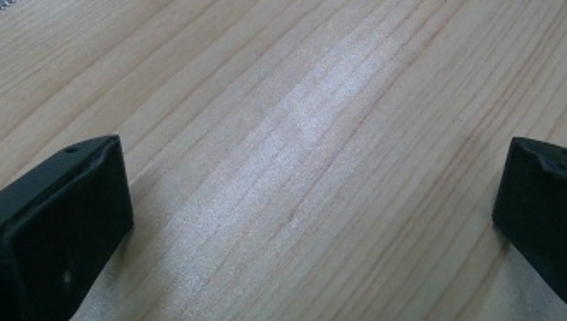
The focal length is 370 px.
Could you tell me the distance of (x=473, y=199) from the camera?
98 mm

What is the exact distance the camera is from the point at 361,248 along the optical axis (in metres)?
0.094

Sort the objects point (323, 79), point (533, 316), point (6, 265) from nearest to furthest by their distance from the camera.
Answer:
point (6, 265) < point (533, 316) < point (323, 79)

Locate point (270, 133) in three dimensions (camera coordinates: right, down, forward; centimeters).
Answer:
(-0.4, -0.8, 10.5)

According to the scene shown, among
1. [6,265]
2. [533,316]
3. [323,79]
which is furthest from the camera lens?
[323,79]

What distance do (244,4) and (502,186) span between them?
0.094 m

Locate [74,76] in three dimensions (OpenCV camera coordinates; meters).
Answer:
(-0.063, -0.025, 0.112)

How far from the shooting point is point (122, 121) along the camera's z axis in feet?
0.350

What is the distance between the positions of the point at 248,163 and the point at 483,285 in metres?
0.067

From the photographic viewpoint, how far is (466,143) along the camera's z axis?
4.12 inches

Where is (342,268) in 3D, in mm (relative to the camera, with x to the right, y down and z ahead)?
(15, 27, 92)

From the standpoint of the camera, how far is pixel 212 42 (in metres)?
0.117

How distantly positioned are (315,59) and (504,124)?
0.059 meters

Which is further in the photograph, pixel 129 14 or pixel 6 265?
pixel 129 14

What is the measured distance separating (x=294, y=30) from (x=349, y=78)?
2.4 cm

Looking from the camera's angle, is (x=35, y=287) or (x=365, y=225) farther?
(x=365, y=225)

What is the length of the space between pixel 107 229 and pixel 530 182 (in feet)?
0.285

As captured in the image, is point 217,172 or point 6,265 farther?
point 217,172

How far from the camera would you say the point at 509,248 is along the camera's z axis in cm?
9.4

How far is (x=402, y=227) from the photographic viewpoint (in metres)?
0.096

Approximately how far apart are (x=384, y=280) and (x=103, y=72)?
99 mm

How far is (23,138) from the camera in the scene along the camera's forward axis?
0.104m

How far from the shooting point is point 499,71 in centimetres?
11.3
